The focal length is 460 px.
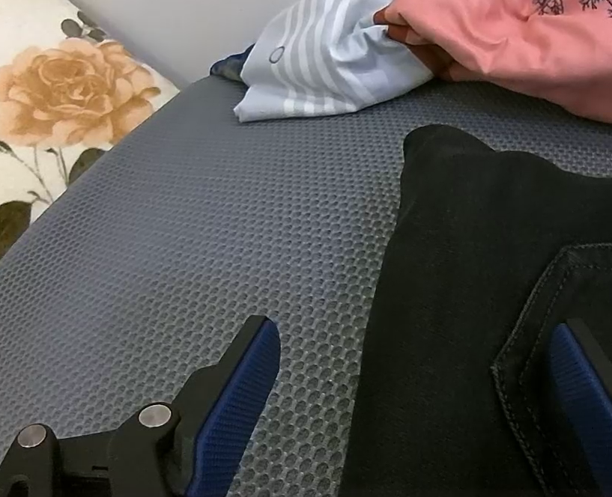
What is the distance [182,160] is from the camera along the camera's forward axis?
1.128 ft

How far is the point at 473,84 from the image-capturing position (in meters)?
0.33

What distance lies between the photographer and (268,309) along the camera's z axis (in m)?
0.22

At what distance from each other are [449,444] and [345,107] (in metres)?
0.27

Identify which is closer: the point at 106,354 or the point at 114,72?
the point at 106,354

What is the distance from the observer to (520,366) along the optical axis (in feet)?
0.39

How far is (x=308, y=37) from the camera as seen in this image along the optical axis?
1.090 feet

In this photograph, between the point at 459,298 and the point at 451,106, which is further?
the point at 451,106

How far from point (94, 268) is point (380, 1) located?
27.7 centimetres

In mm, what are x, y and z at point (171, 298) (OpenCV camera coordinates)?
(-71, 27, 237)

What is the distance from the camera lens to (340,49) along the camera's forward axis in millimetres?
316

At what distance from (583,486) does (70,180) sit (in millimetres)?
406

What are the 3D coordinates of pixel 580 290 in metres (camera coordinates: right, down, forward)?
(0.087, 0.015, 0.129)

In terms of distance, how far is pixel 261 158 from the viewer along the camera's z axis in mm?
319

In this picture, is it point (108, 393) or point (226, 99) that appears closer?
point (108, 393)

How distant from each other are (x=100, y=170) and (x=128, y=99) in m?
0.12

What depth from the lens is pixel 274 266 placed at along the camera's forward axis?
0.778 feet
